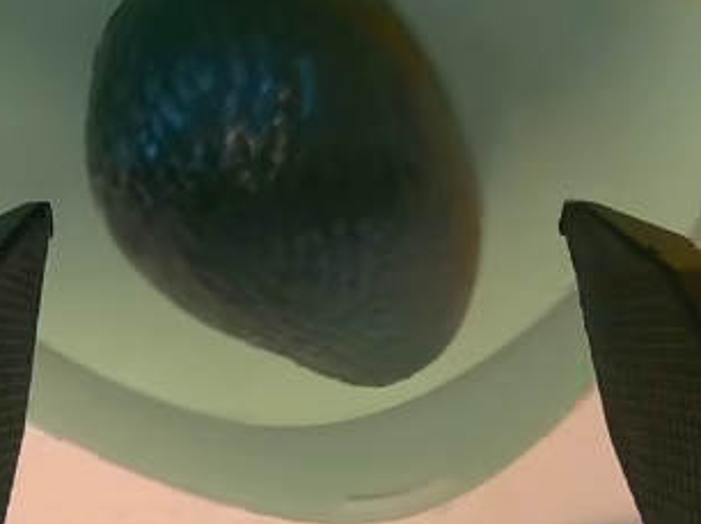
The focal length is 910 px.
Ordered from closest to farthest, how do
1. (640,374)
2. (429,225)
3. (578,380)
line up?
(640,374) → (429,225) → (578,380)

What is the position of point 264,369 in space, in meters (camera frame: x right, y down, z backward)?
(-0.019, 0.023, -0.200)

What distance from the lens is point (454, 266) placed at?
185 millimetres

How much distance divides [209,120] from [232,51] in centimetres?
1.2

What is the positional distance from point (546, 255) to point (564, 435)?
0.052 meters

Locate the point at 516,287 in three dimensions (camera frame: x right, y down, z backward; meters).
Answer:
(0.037, 0.005, -0.210)

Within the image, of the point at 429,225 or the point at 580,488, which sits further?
the point at 580,488

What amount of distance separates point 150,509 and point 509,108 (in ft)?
0.392

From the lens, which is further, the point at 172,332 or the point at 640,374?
the point at 172,332

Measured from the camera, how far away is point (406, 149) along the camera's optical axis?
0.530 ft

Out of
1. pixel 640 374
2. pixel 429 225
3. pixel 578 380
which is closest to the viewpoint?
pixel 640 374

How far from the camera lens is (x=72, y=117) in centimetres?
16.5

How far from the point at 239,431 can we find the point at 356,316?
51mm

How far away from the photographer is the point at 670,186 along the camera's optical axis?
0.211 meters

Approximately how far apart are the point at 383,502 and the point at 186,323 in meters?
0.071

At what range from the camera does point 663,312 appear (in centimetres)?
10.6

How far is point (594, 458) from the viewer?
0.792 ft

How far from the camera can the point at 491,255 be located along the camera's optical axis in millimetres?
204

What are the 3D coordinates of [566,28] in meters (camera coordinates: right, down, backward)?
(0.044, -0.048, -0.187)

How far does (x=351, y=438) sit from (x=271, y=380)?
0.026 m

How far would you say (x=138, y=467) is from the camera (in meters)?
0.202

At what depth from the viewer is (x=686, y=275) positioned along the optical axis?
106 millimetres

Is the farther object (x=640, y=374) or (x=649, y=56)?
(x=649, y=56)
